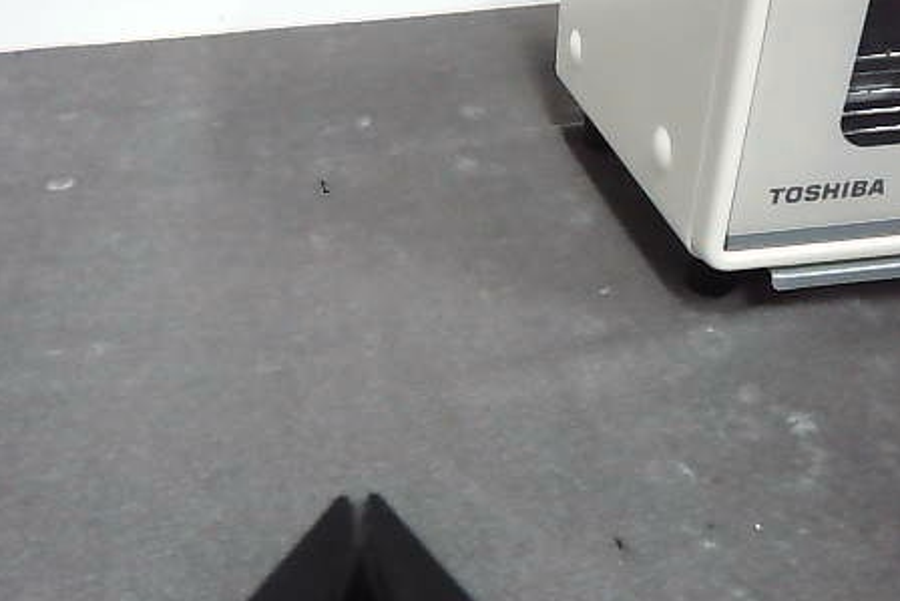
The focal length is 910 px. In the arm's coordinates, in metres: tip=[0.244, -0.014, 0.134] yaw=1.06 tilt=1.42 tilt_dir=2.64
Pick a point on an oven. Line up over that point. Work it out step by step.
Oven: pixel (778, 41)
Where the gripper would land: below the image
Gap right in the image ≈ 0.131 m
Gap up in the image ≈ 0.200 m
Image right, in the arm's axes = (cos(yaw), sin(yaw)) = (cos(1.06), sin(1.06)) = (0.489, 0.872)
Image up, in the arm's axes = (-sin(yaw), cos(yaw)) = (-0.872, 0.489)
Move = gap right × image right + gap up × image up = 0.131 × (0.489, 0.872) + 0.200 × (-0.872, 0.489) = (-0.110, 0.212) m
Goal = tip + move = (0.244, -0.014) + (-0.110, 0.212) = (0.134, 0.198) m
Length of the move = √((-0.110)² + 0.212²) = 0.239 m
Lined up already (within 0.02 m)? 0.239 ≥ 0.02, so no
